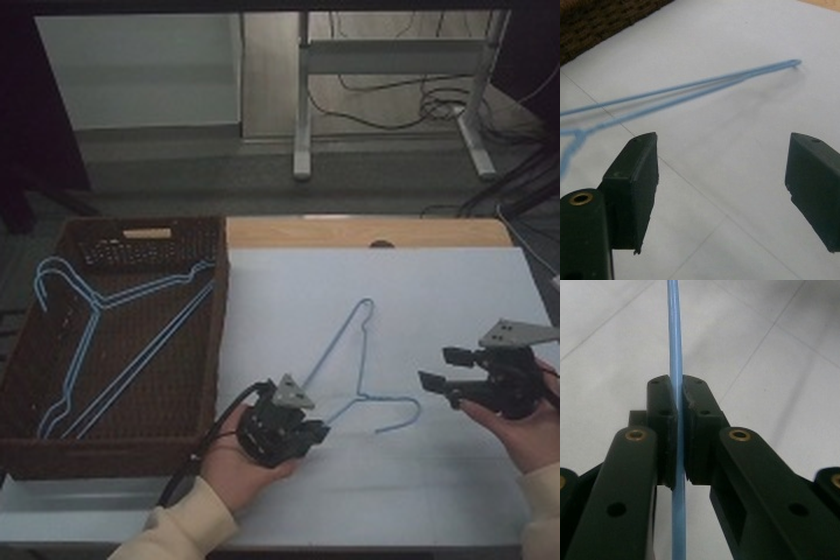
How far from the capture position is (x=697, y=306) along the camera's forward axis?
0.192m

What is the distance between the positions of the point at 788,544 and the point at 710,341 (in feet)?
0.511

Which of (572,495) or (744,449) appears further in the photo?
(744,449)

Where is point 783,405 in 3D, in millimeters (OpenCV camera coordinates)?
(55, -10, 182)

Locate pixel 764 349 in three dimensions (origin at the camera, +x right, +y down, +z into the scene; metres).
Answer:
(0.046, -0.052, 0.197)

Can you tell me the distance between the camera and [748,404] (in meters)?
0.173

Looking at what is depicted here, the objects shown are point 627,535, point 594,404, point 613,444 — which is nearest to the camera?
point 627,535

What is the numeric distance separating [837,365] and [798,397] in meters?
0.051

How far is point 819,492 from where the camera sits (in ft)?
0.225

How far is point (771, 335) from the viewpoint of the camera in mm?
204

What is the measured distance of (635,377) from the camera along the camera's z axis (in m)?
0.153

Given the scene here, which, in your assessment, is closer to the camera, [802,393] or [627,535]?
[627,535]

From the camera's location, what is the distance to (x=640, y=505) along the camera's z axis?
0.053 metres

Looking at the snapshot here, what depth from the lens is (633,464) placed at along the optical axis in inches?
2.57

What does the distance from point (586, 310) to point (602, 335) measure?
23 millimetres

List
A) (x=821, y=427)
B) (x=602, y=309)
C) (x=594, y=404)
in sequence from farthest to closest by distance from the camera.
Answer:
1. (x=821, y=427)
2. (x=602, y=309)
3. (x=594, y=404)

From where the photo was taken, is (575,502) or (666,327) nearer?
(575,502)

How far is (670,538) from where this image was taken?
0.413 ft

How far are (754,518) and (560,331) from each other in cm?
15.4

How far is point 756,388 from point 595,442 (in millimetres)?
112

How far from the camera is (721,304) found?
201 millimetres

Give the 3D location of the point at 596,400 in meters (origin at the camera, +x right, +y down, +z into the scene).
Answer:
(-0.060, -0.011, 0.139)
